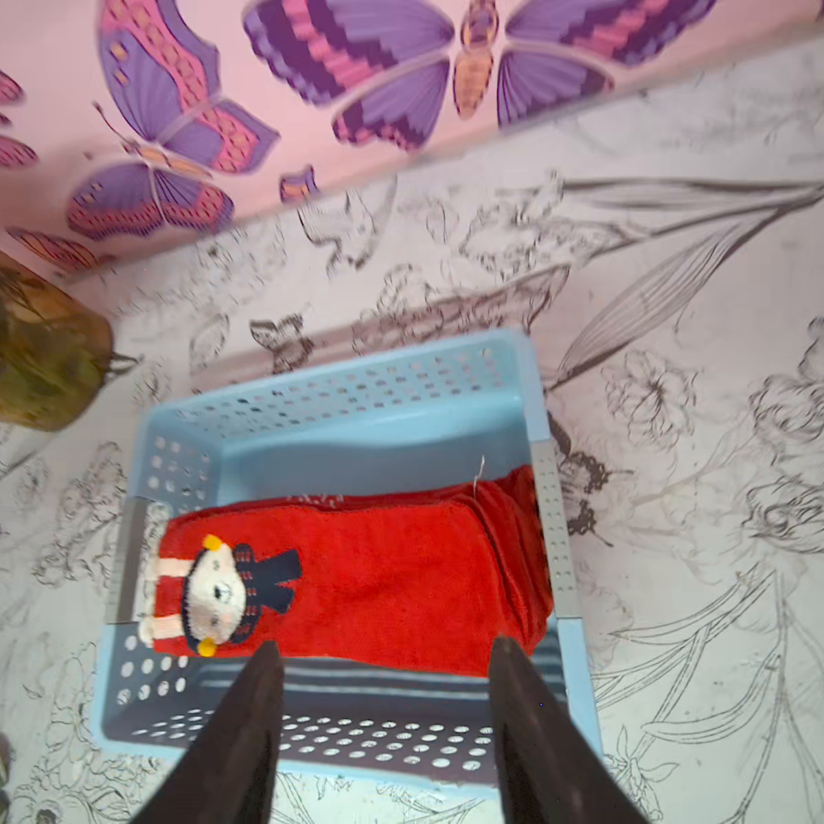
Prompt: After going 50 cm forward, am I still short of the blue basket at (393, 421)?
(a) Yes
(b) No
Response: b

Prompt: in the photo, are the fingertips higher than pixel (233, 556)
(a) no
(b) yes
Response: a

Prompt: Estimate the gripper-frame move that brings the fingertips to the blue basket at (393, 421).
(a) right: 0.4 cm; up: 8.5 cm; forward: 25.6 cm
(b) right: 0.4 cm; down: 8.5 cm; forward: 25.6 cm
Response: b

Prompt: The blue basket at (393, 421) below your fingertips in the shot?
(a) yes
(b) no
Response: b

